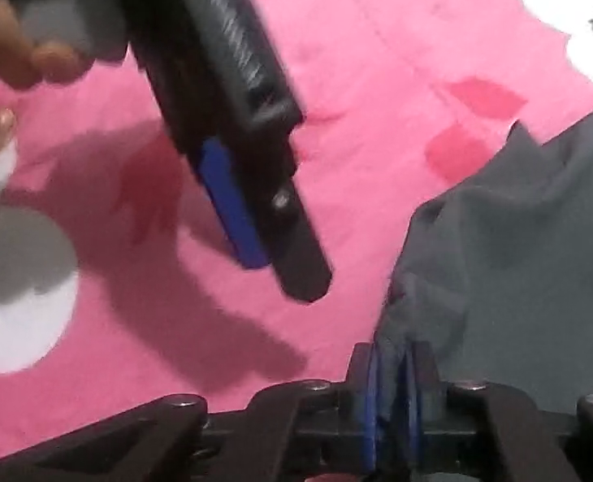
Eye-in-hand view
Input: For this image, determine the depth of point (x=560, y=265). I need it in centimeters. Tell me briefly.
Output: In camera coordinates, point (x=560, y=265) has a depth of 26.1 cm.
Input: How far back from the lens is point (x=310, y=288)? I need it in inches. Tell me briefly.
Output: Along the camera's viewing axis, point (x=310, y=288) is 8.5 in out.
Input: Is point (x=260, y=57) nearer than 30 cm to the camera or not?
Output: yes
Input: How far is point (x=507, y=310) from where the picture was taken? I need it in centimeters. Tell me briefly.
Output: From where the picture was taken, point (x=507, y=310) is about 24.9 cm away.
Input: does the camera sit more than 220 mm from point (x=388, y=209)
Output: yes
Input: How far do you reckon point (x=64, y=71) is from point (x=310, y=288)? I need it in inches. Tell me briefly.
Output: Straight-line distance, point (x=64, y=71) to point (x=310, y=288): 4.7 in.
